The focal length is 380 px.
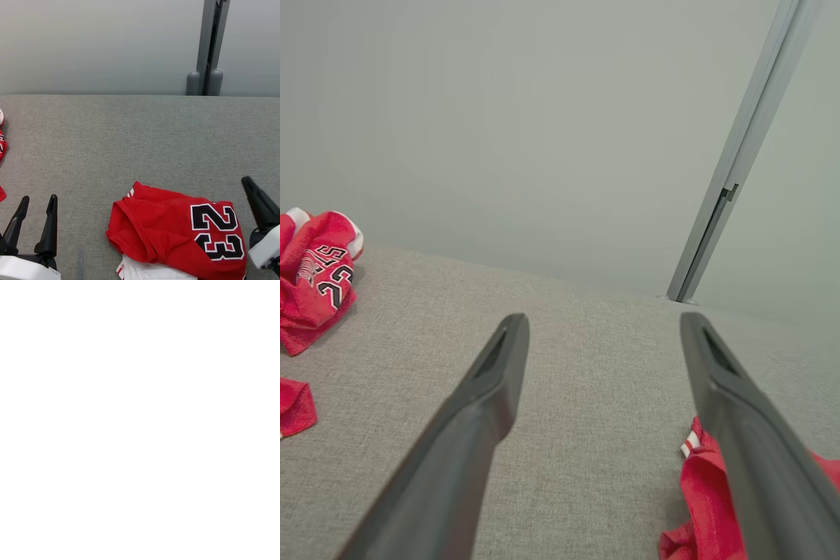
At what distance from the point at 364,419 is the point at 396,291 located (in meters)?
0.15

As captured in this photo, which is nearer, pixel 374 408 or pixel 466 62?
pixel 374 408

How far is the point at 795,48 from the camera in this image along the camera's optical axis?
0.59 m

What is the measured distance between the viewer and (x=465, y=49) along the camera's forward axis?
604 mm

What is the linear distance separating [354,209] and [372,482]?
0.62m

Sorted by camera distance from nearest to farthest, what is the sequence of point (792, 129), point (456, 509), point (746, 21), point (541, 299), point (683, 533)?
1. point (456, 509)
2. point (683, 533)
3. point (541, 299)
4. point (746, 21)
5. point (792, 129)

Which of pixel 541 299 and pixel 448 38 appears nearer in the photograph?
pixel 541 299

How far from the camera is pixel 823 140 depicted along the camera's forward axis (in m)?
0.65

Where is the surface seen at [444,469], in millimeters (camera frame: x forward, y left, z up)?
(66, 19, -31)

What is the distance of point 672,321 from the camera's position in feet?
1.44

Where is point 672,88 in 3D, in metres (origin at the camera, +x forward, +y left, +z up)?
(0.620, -0.190, 0.324)

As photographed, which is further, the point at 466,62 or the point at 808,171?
the point at 808,171

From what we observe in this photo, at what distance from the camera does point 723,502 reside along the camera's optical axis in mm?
194

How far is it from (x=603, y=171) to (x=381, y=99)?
379 millimetres

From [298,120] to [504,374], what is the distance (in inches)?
29.89

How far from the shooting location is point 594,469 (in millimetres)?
243

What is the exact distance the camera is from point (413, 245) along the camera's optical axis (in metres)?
0.76

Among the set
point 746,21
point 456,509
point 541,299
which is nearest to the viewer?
point 456,509

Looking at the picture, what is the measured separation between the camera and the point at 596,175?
27.24 inches

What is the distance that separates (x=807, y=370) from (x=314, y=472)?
441mm

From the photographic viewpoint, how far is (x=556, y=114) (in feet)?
2.12

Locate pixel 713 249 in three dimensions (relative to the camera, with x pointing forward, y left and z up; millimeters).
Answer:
(770, -319, 63)

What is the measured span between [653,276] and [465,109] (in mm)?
465
